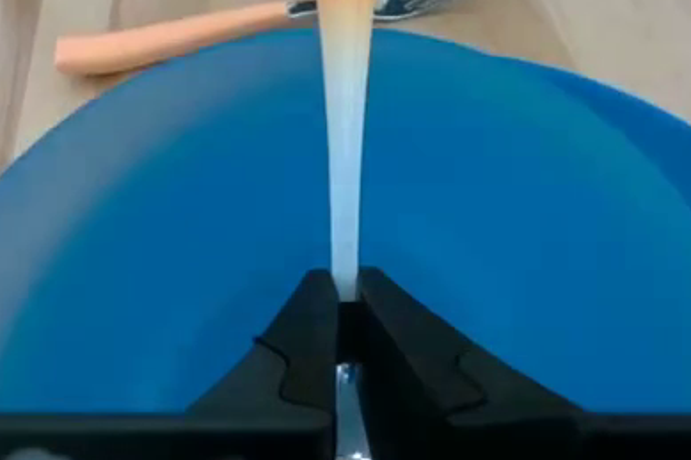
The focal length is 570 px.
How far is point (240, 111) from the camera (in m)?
0.161
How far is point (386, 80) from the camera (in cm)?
14.7
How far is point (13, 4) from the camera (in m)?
0.315
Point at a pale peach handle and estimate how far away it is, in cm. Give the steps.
Location: (109, 52)
Edge pixels: (55, 60), (288, 21)
Span in the image = √((288 − 55)² + (60 − 21)²) = 236 px
Actual span ≈ 11.1 cm
Distance = focal length × actual span / span in the image = 570 × 11.1 / 236 = 26.8 cm
